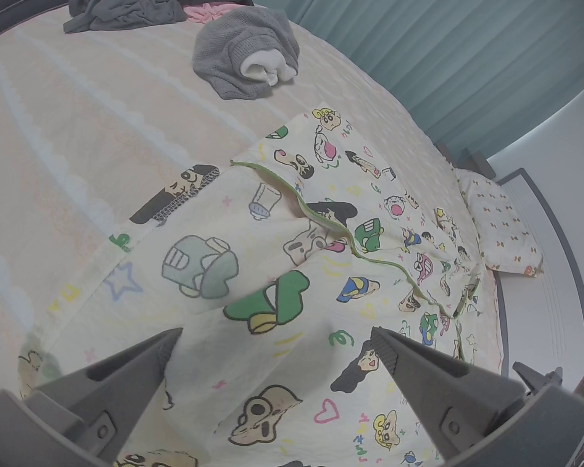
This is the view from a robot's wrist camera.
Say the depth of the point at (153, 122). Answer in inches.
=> 5.5
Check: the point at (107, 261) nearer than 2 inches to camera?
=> No.
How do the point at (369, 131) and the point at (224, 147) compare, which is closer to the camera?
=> point at (224, 147)
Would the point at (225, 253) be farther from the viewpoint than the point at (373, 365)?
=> No.
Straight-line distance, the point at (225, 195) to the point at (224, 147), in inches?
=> 2.5
